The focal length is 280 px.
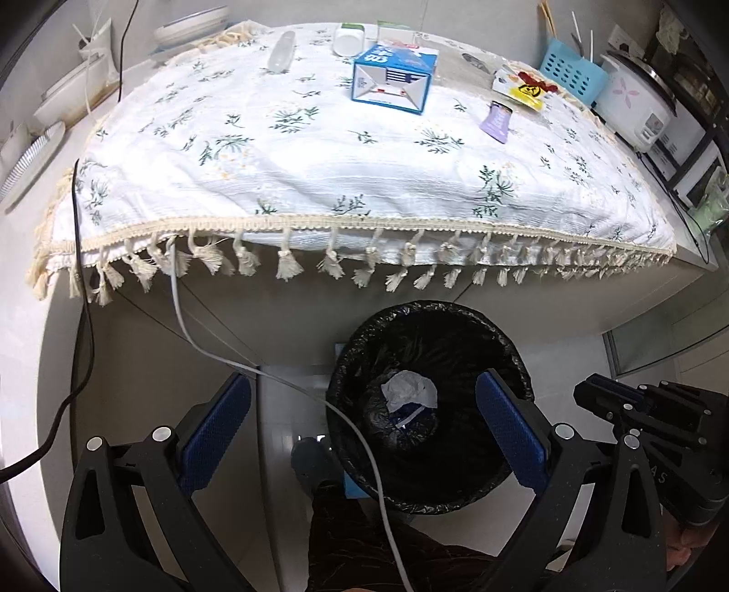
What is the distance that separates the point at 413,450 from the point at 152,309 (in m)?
0.500

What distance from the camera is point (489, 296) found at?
1.400ft

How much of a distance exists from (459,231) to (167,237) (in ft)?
0.672

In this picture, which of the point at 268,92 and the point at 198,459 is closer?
the point at 198,459

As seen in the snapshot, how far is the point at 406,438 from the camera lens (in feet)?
1.654

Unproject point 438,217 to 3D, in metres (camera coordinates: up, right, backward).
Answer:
(0.058, 0.054, -0.188)

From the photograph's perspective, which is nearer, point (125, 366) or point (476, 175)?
point (476, 175)

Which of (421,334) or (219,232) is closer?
(219,232)

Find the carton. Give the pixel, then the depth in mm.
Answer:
(394, 78), 173 mm

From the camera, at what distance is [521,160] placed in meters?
0.194

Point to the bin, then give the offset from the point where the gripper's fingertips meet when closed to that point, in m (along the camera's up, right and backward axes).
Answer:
(428, 405), offset (-0.179, 0.135, -0.394)

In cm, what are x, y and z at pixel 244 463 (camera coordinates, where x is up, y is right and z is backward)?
(-44.9, -32.0, -62.3)

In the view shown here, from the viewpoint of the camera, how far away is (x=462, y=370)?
0.453 metres

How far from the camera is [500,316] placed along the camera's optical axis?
0.528 m

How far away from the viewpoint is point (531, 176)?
7.19 inches

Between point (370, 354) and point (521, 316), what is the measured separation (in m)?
0.387

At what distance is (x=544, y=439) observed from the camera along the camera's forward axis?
61 mm

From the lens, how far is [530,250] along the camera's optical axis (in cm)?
23.1

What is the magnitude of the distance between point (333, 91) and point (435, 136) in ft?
0.358
